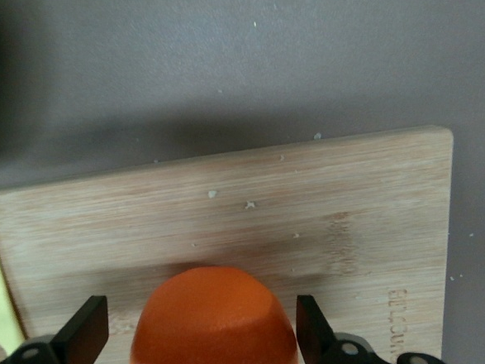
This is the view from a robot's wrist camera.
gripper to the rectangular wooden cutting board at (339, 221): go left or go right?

Right.

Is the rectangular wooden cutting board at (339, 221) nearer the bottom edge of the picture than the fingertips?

No.

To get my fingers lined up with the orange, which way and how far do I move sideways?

Right 0.6 cm.

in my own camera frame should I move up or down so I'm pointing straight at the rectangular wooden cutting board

Up.

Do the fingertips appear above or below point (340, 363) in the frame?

Above.

